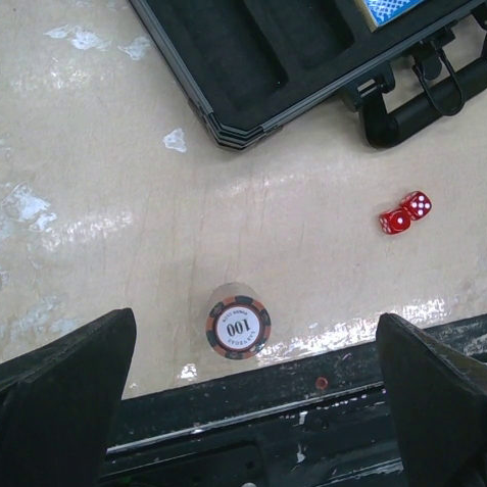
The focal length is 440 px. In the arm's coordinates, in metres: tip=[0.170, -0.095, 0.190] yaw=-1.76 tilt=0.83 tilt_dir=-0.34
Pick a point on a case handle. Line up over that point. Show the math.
Case handle: at (444, 97)
Going straight down, the gripper lands at: (224, 274)
Error right in the picture: about 0.163 m
Error up in the picture: about 0.135 m
Picture right, in the arm's axes = (cos(yaw), sin(yaw)) = (cos(-1.76), sin(-1.76)) = (-0.188, -0.982)
Picture up, in the arm's axes = (-sin(yaw), cos(yaw)) = (0.982, -0.188)
Move = error right * picture right + error up * picture up = 0.163 * (-0.188, -0.982) + 0.135 * (0.982, -0.188) = (0.102, -0.185) m
Target = tip + move = (0.170, -0.095) + (0.102, -0.185) = (0.272, -0.280) m
Distance to move = sqrt(0.102^2 + (-0.185)^2) = 0.211 m
Lined up before the move (within 0.02 m)? 0.211 >= 0.02, so no
